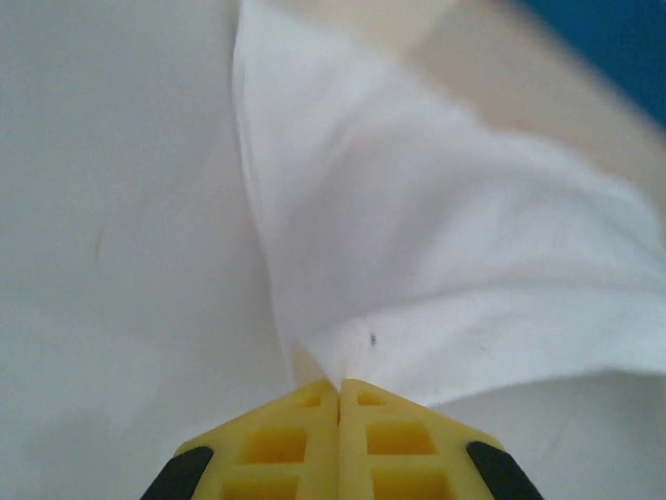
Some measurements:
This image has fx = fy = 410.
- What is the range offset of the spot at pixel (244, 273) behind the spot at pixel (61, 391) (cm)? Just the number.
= 7.3
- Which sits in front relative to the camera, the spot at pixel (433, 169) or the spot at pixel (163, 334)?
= spot at pixel (163, 334)
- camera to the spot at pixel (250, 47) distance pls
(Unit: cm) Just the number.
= 35.8
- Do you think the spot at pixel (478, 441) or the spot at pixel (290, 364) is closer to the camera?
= spot at pixel (478, 441)
